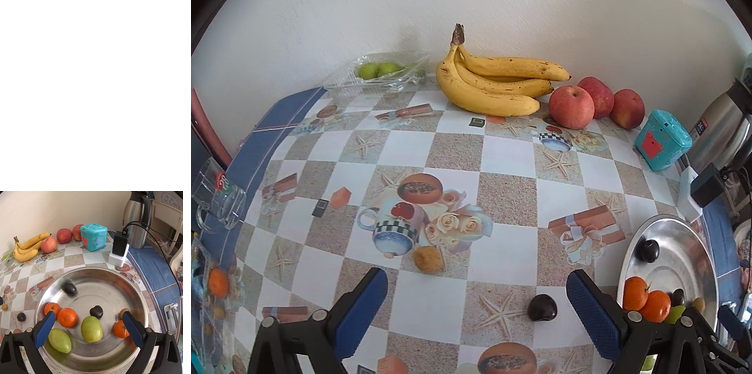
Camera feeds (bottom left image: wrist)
the blurred dark plum at 69,288 range from camera: 19.5 cm
deeper of the steel bowl at 117,275 and the point at 85,218: the point at 85,218
estimated depth of the point at 33,306: 18.8 cm
proximity winner the point at 51,277 vs the point at 127,295: the point at 127,295
